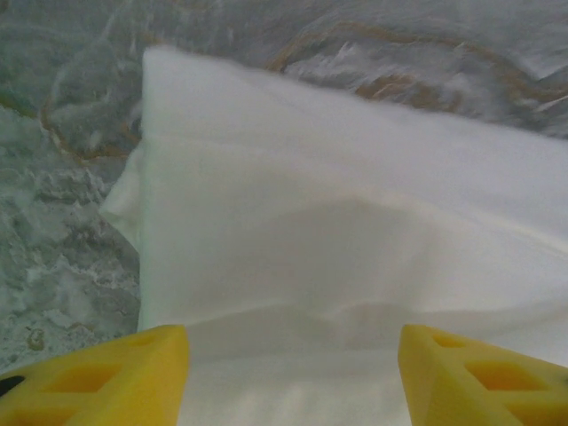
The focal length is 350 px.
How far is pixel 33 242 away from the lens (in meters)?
0.144

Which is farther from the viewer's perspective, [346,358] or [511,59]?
[511,59]

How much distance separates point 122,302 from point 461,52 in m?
0.182

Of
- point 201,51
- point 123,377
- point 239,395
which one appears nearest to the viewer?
point 123,377

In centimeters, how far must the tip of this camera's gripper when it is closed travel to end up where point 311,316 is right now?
4.0

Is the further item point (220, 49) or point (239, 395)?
point (220, 49)

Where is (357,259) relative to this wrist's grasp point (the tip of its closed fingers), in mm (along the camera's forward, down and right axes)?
(40, -18, 25)

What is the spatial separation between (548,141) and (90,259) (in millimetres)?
203

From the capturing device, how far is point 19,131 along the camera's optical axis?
5.79 inches

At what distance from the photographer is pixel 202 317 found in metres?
0.131

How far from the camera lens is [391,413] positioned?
0.129 metres

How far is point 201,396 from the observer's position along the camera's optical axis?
0.413ft

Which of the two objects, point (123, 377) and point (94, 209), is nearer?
point (123, 377)

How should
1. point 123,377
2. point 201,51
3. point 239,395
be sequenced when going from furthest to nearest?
point 201,51
point 239,395
point 123,377

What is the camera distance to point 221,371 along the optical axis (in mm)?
129

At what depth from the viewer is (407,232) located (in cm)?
13.1

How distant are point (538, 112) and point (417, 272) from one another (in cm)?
9.4

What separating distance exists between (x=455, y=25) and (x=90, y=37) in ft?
0.531

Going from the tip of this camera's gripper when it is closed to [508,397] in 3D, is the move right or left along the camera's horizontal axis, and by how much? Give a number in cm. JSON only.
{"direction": "right", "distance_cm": 3.6}

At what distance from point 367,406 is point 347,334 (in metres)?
0.027

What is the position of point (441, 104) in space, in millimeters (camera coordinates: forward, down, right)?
(152, -48, 67)

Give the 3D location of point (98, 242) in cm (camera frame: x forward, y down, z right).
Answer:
(14.5, 1.2, -8.0)

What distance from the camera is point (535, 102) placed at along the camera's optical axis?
15.3cm

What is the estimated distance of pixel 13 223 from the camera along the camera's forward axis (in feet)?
0.475

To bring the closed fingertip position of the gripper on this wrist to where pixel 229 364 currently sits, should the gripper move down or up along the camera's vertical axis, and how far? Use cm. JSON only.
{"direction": "down", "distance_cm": 2.1}

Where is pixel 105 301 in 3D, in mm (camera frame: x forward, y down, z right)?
(144, 37, -76)

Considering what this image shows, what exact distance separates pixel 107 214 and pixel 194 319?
2.31 inches
